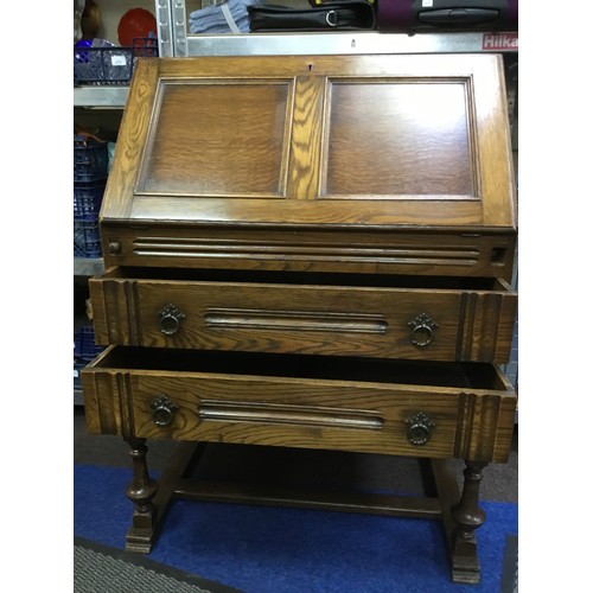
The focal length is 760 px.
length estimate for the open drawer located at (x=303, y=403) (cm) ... 87
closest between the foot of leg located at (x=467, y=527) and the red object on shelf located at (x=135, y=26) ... foot of leg
